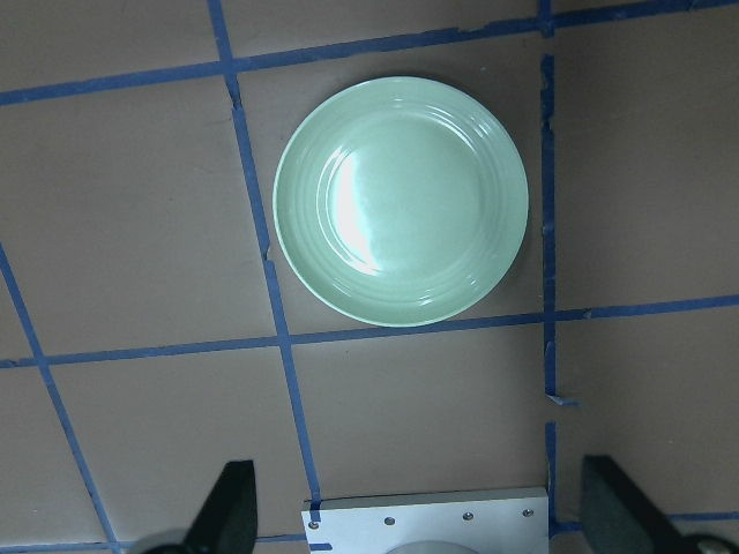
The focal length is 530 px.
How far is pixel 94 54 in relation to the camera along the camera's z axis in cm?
40.8

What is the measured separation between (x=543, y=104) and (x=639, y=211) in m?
0.119

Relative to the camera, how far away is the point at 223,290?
1.562 ft

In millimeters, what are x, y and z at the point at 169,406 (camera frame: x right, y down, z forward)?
(-202, 129, 525)

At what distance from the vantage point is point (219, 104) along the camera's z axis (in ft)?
1.368

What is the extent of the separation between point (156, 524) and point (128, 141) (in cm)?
41.2

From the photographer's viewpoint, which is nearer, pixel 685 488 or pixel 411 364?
pixel 411 364

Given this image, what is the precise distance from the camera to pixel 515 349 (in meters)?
0.482

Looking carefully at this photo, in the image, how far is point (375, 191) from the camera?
43.1 centimetres

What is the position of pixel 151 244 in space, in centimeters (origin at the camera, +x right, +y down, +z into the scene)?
(-19.3, -2.8, 46.3)

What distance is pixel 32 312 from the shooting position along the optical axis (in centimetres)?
49.5

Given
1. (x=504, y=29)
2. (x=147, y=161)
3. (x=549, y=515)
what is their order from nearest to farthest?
(x=504, y=29) → (x=147, y=161) → (x=549, y=515)

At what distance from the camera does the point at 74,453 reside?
0.553 m

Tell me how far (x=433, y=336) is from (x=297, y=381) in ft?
0.449

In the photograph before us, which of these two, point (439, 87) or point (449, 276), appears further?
point (449, 276)

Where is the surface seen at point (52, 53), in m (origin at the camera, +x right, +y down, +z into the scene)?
(-0.248, -0.171, 0.409)

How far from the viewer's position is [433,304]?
0.459 meters

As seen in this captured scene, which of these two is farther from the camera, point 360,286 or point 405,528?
point 405,528

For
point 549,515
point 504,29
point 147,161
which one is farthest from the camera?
point 549,515

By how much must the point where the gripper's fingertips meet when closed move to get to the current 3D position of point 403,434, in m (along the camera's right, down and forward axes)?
(0.016, 0.097, 0.362)

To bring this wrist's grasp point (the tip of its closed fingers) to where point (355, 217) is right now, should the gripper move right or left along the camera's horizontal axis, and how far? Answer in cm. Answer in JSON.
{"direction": "left", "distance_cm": 2.8}

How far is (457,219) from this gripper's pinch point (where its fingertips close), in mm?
300

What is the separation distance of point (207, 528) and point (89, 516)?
0.586 meters

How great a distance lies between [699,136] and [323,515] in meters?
0.485

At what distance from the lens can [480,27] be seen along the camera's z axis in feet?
1.269

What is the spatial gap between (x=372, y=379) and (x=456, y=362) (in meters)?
0.080

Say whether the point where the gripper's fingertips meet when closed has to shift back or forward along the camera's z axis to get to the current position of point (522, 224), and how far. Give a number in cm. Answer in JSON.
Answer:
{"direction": "forward", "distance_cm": 26.6}
